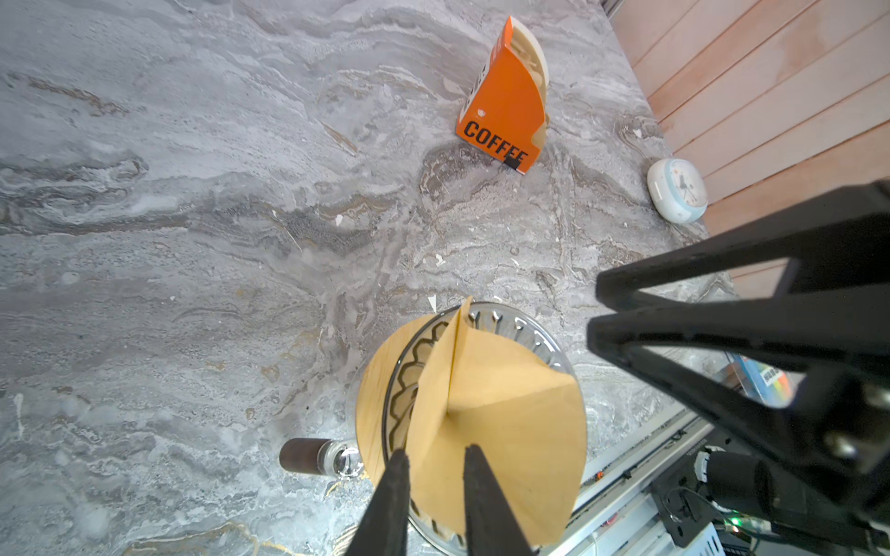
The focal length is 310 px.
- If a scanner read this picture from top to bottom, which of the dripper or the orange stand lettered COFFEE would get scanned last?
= the dripper
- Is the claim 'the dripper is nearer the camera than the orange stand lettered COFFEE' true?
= yes
